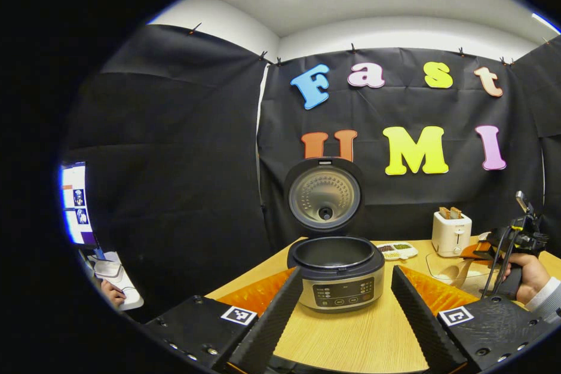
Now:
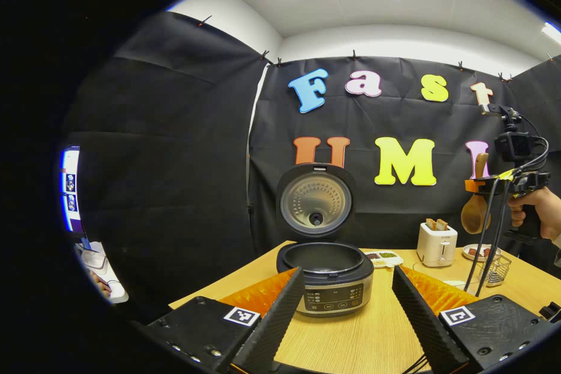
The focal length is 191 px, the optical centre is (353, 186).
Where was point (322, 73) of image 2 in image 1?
[323, 68]
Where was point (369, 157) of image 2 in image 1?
[378, 148]
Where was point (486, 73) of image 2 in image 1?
[488, 58]
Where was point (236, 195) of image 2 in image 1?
[248, 194]
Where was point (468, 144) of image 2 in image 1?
[477, 129]
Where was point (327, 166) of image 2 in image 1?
[332, 159]
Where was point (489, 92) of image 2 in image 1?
[493, 76]
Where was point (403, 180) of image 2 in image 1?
[414, 169]
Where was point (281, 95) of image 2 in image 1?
[284, 94]
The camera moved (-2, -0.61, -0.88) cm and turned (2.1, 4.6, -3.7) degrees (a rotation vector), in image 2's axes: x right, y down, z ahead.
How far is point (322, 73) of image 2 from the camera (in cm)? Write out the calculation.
In image 1: (323, 68)
Lens distortion: too large to triangulate
Depth ≈ 101.6 cm
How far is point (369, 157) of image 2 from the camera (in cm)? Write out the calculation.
In image 1: (378, 148)
Lens distortion: small
Corrected for the turn = (378, 148) rotated by (-2.1, -4.6, 3.7) degrees = (365, 157)
Shift in x = 365 − 369 = -4 px, too small to triangulate
Depth ≈ 99.3 cm
